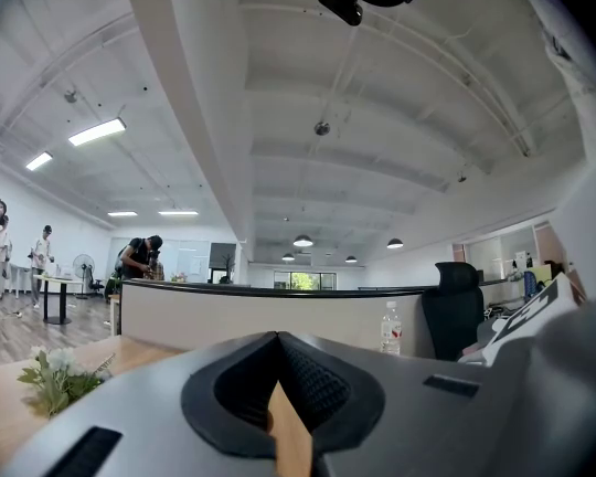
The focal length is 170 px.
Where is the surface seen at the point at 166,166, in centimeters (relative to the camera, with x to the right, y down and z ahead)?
(-265.6, -156.9, 268.6)

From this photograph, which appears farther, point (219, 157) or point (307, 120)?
point (307, 120)

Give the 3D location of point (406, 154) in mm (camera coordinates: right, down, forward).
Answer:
(2201, -1701, 2951)

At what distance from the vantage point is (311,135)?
8.774 feet

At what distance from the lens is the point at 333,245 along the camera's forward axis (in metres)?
6.12

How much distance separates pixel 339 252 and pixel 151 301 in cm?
598.6

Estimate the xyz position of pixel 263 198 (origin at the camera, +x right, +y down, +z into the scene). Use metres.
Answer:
(-0.850, -1.013, 4.034)

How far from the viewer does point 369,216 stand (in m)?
5.06

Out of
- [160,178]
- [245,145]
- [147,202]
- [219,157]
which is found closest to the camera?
[219,157]

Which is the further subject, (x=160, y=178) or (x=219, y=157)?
(x=160, y=178)

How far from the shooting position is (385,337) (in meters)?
0.47

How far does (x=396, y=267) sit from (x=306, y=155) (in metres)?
4.43

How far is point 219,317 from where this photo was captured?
544 mm

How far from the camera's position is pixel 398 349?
1.482ft

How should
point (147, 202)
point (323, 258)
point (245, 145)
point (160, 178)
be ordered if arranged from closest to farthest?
point (245, 145), point (160, 178), point (147, 202), point (323, 258)

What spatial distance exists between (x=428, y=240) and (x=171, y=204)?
7409mm

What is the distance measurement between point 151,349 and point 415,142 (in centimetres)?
418.9

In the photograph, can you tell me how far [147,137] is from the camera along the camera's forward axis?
1.96m

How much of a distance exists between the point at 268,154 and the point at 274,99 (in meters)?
1.02

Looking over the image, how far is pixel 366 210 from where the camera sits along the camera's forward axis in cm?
473.1

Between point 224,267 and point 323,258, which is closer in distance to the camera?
point 224,267

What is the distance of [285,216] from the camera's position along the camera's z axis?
16.399 feet

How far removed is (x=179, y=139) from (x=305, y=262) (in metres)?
4.91
